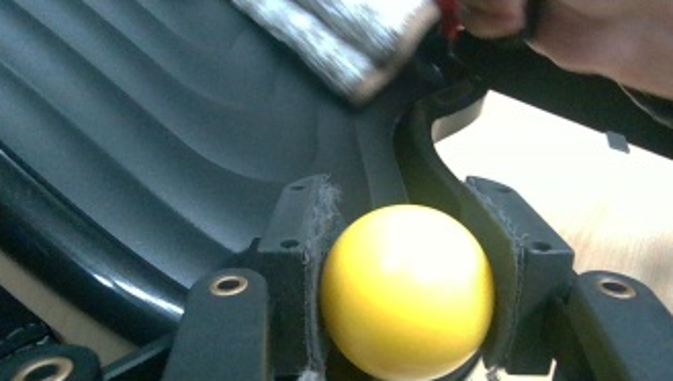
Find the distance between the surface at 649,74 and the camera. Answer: 7.6 inches
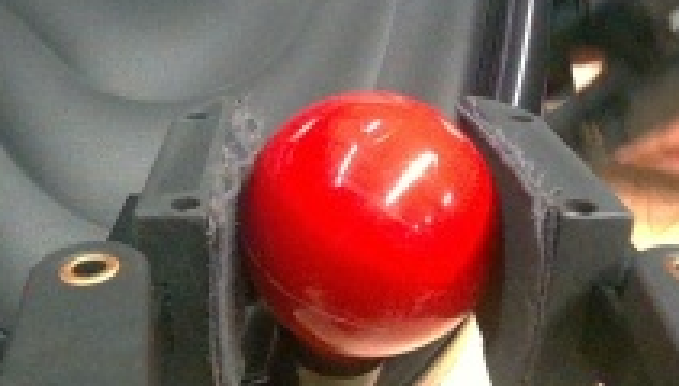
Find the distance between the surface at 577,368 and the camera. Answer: 3.3 inches
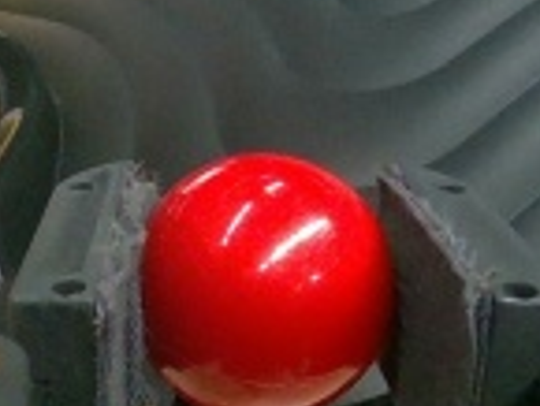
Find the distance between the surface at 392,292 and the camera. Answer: 3.8 inches
